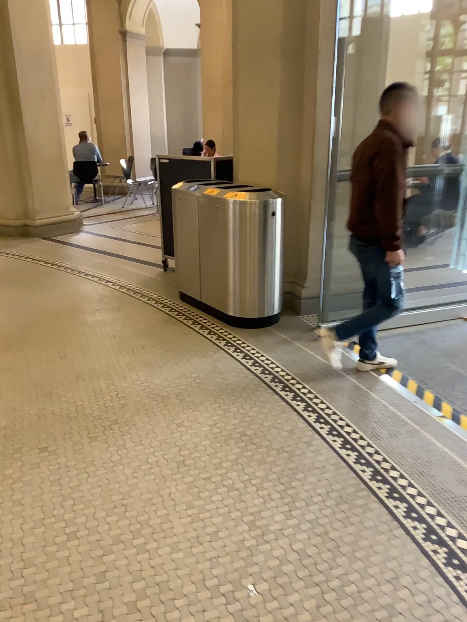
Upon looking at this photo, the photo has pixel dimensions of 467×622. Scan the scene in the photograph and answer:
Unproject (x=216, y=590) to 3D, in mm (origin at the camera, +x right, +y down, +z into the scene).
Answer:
(-61, 955, 1761)

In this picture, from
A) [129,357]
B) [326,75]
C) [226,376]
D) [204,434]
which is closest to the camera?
[204,434]

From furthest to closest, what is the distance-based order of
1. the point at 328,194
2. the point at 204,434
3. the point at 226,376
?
the point at 328,194 → the point at 226,376 → the point at 204,434

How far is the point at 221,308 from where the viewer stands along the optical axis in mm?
4047

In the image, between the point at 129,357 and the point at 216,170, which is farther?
the point at 216,170

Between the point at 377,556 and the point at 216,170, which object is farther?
the point at 216,170

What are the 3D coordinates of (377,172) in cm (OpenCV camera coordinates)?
(76, -73, 278)

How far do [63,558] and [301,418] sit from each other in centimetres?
136

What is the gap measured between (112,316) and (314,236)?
1.76 m

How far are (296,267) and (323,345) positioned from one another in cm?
91

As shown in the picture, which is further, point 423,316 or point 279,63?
point 423,316

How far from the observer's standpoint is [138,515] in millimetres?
2102

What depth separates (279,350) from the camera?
3.60 metres

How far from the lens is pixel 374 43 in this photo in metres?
3.82

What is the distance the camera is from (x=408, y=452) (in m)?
2.48

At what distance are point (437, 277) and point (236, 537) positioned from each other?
3.43 metres

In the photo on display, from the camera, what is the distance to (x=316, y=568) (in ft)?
6.04

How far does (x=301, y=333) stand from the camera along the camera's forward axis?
12.8 ft

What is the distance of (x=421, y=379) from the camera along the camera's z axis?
3.20 m

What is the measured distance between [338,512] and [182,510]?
25.0 inches

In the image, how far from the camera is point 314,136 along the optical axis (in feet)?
12.8

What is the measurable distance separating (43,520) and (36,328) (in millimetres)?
2181

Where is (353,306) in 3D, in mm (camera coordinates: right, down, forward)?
(994, -25, 4363)
